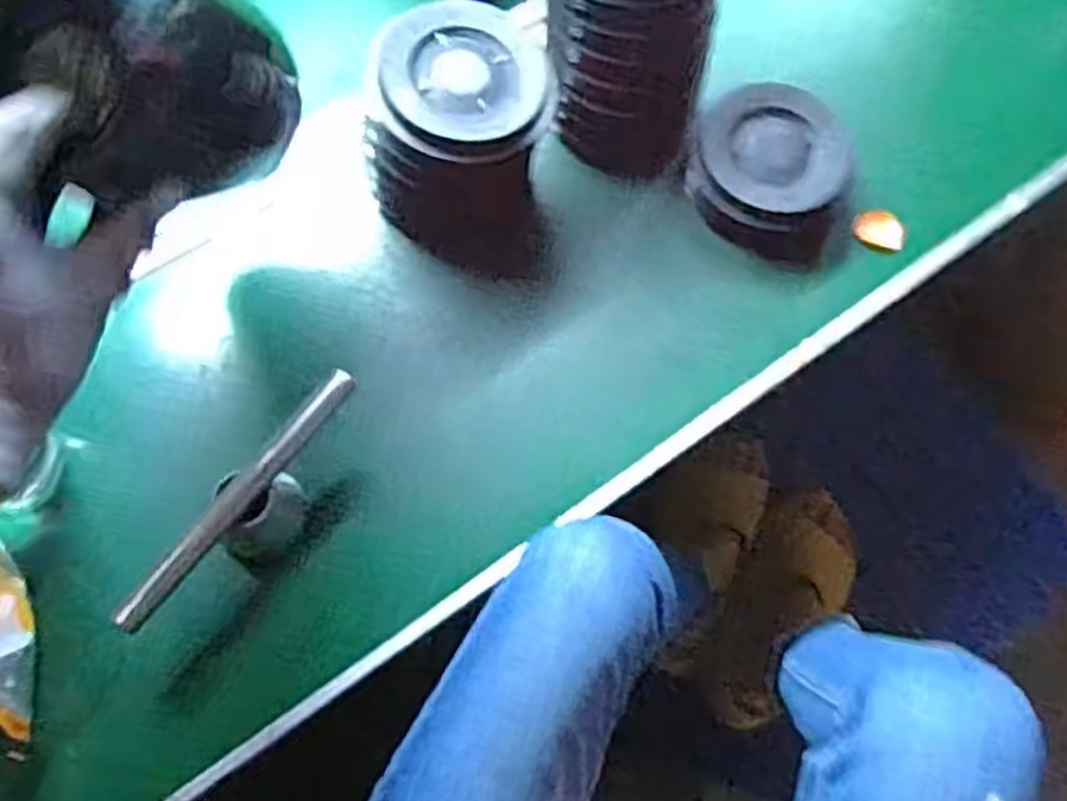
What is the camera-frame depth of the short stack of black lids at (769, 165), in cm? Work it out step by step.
Edge pixels: (778, 82), (778, 263)
Real size parallel to the image plane ≈ 13.8 cm
Size in the image = 263 − 82 = 181 px
Focal length ≈ 920 px
Depth = focal length × real size ÷ size in the image = 920 × 13.8 ÷ 181 = 70.1 cm
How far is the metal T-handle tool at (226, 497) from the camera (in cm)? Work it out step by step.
Edge pixels: (352, 375), (118, 626)
Real size parallel to the image plane ≈ 22.1 cm
Size in the image = √((352 − 118)² + (626 − 375)²) = 343 px
Depth = focal length × real size ÷ size in the image = 920 × 22.1 ÷ 343 = 59.3 cm
